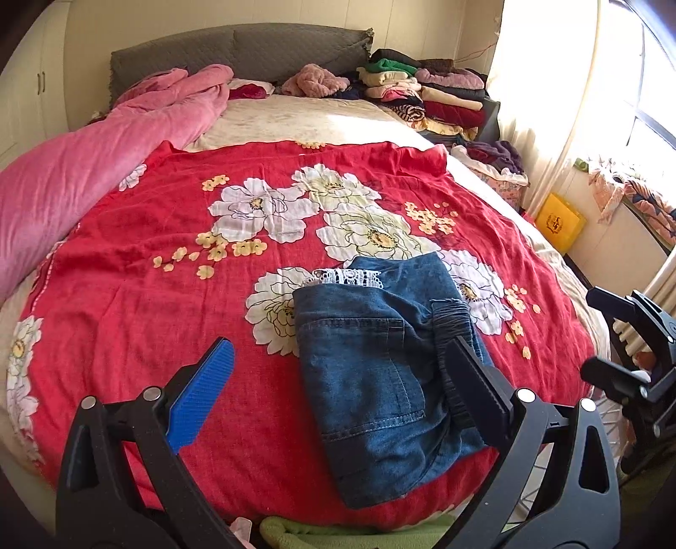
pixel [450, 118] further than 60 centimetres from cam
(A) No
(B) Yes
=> (B)
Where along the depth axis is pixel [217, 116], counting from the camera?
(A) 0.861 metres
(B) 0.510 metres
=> (A)
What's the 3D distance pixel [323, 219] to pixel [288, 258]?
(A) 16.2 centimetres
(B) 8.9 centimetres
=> (B)
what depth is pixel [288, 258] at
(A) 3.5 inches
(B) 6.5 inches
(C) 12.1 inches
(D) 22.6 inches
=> (C)
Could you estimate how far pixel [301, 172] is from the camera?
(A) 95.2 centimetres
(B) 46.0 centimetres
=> (B)
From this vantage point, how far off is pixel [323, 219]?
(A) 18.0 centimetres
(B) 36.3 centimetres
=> (B)
